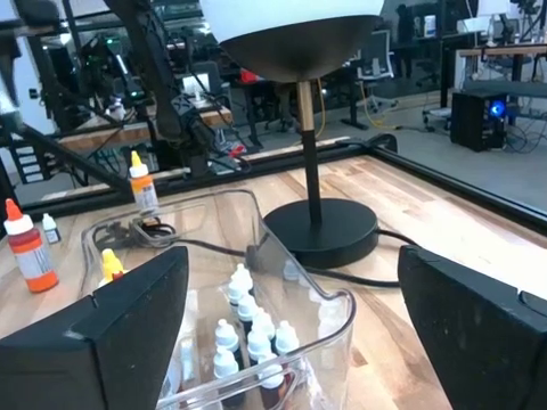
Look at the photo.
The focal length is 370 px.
[request] Which one is more in the foreground, the spot at 496,173 or the spot at 511,238?
[reply] the spot at 511,238
[request] Which one is more in the foreground, the spot at 540,387 or the spot at 481,111?
[reply] the spot at 540,387
[request] Which one is more in the foreground, the spot at 410,267 or the spot at 190,318?
[reply] the spot at 410,267
[request] Tell me the distance from the camera to the spot at 464,126.
[reply] approx. 340.6 centimeters
[request] What is the distance between the spot at 190,318 and the spot at 410,267, measured point to point?
[reply] approx. 30.6 centimeters
